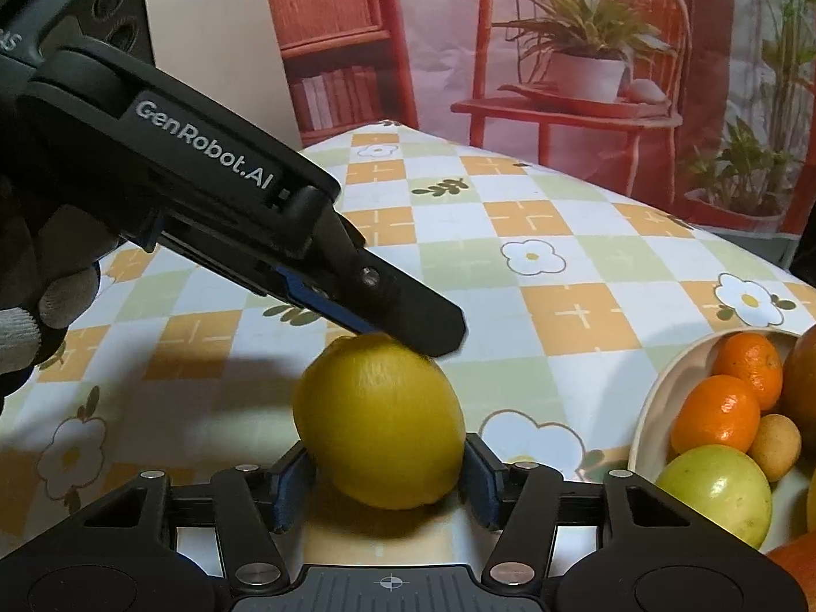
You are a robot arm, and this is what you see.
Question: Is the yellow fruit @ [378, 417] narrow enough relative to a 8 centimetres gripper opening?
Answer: yep

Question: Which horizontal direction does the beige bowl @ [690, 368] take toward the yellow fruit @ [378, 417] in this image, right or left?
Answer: left

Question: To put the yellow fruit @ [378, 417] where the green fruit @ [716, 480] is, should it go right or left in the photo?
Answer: right

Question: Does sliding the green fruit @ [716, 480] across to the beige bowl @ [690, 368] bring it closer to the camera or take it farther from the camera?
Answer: farther

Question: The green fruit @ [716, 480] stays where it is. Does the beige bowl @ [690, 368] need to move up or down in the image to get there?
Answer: down

